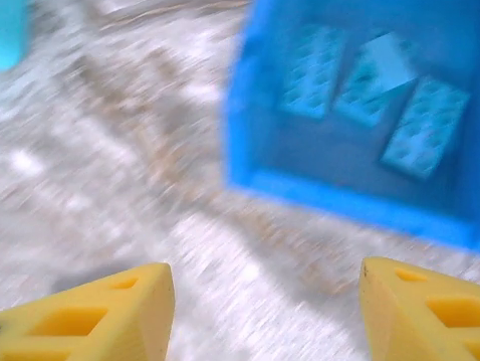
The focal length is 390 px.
Depth of the light blue square lego seen at (428, 124) from the viewer, in centimeters? A rough figure will do.
Answer:
roughly 26cm
Jaw opening for the light blue square lego seen at (428, 124), in centimeters? A rough figure will do.
Answer:
roughly 4cm
What length does the light blue square lego seen at (428, 124) have, in centimeters? A rough figure will do.
Answer:
roughly 7cm
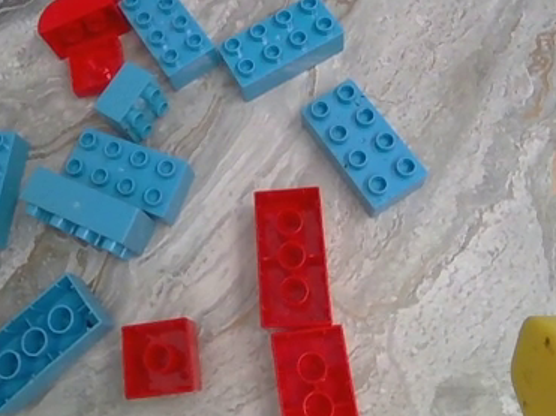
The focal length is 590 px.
Depth of the long red lego seen at (289, 232) from the viewer, in centimeters? A rough figure will do.
Answer:
roughly 28cm
Jaw opening for the red square seen at (161, 352), in centimeters? A rough figure will do.
Answer:
roughly 3cm
What length does the long red lego seen at (289, 232) have, in centimeters? A rough figure will do.
Answer:
roughly 6cm
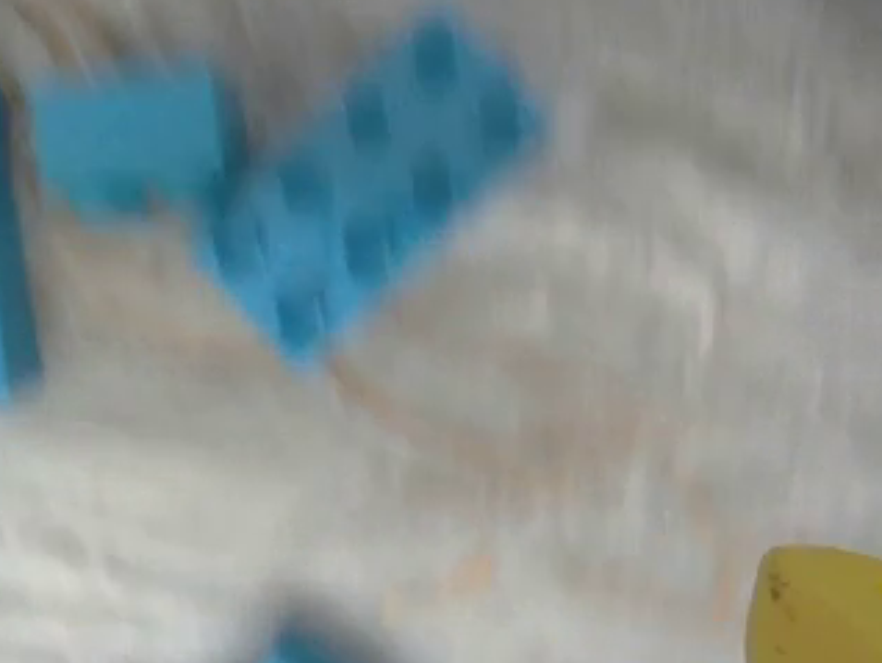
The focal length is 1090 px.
Depth of the light blue square lego seen at (323, 228) from the viewer, in centimeters? A rough figure will do.
Answer:
roughly 19cm
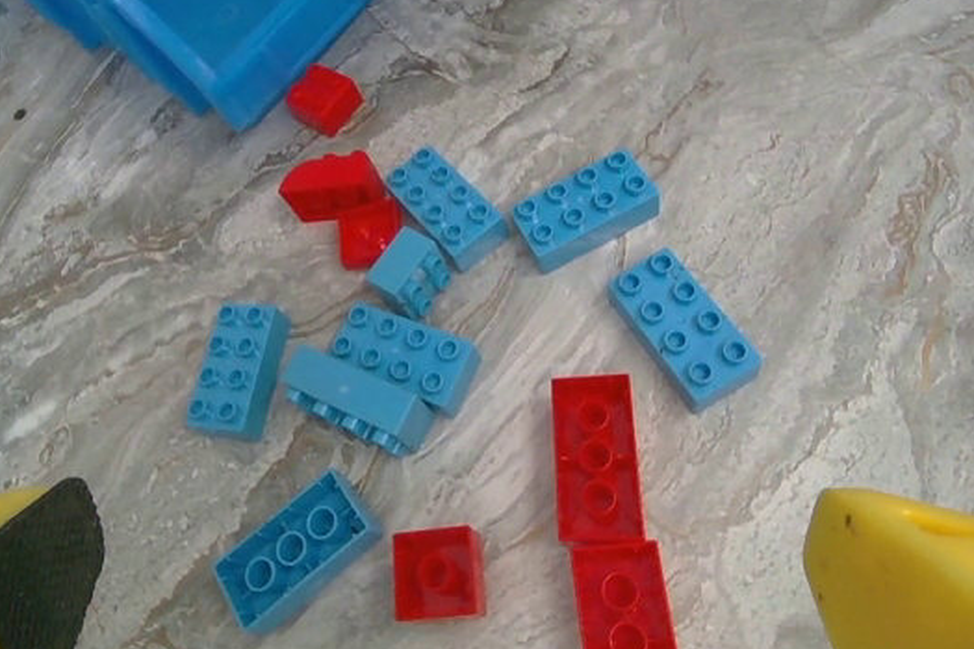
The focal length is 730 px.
Depth of the long red lego seen at (600, 497) from the viewer, in centimeters? A rough figure will do.
Answer:
roughly 28cm
